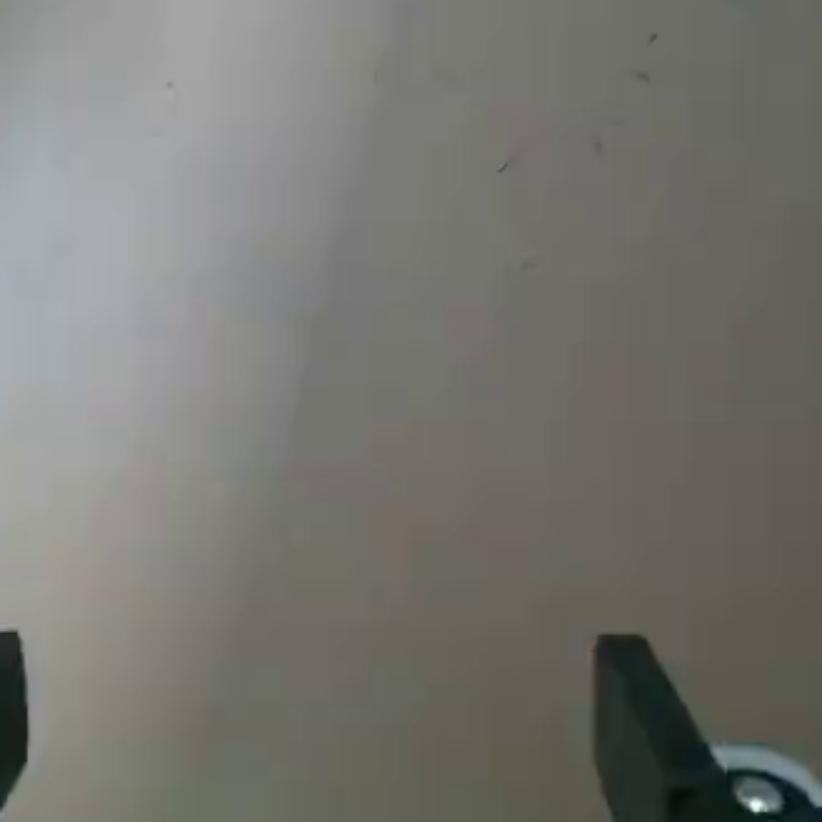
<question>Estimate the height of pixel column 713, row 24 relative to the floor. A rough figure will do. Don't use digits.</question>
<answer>zero centimetres</answer>
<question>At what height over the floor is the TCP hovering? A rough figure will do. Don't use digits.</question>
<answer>forty-one centimetres</answer>
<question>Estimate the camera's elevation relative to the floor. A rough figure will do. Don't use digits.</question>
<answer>fifty-five centimetres</answer>
